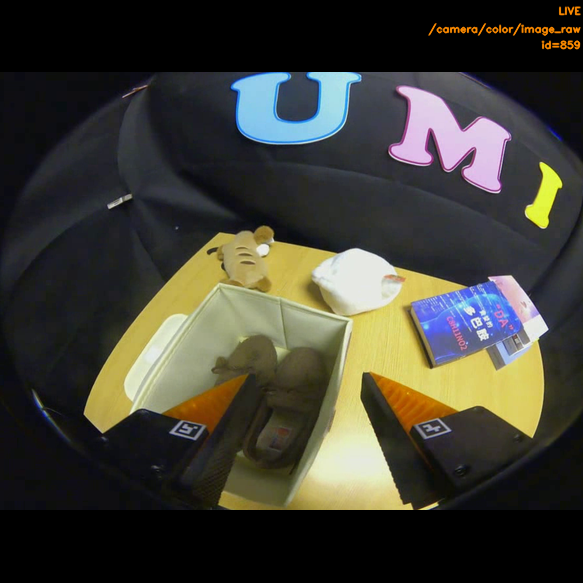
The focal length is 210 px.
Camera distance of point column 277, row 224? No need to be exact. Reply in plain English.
0.66 m.
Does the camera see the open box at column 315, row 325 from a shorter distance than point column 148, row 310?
Yes
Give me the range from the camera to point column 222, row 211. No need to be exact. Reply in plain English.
Point column 222, row 211 sits about 0.67 m away.
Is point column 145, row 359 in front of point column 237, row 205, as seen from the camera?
Yes
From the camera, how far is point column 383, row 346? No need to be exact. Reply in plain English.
Maybe 0.39 m.
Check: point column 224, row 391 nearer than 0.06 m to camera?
No
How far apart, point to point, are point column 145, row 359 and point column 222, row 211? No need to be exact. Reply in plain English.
About 0.58 m, straight-line.
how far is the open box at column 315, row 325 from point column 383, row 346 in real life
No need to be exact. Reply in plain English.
Best guess: 0.21 m.
